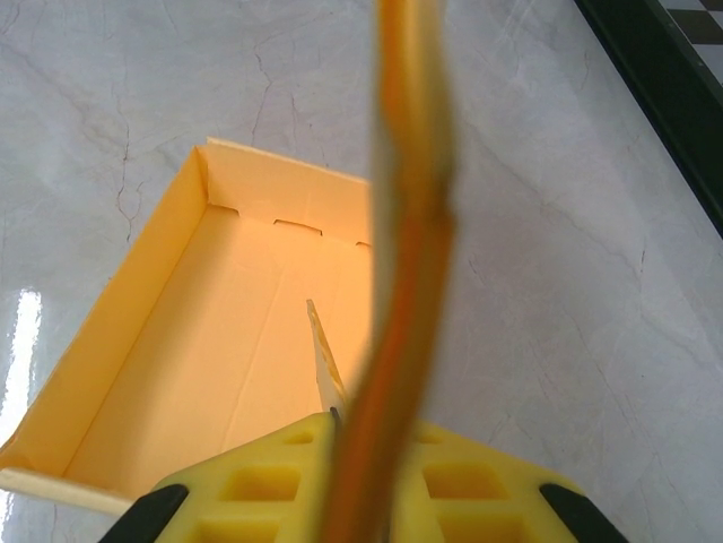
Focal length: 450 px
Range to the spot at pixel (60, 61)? Approximately 26.4 centimetres.
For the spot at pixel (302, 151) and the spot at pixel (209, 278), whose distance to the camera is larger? The spot at pixel (302, 151) is further away.
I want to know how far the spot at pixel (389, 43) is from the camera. Around 32.8 centimetres.
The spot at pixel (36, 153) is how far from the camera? 23.3 centimetres, roughly.
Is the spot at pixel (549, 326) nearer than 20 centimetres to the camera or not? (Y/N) N
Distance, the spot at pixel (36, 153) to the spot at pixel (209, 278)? Looks like 12.1 centimetres.
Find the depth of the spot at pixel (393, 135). 29.1 centimetres, roughly.
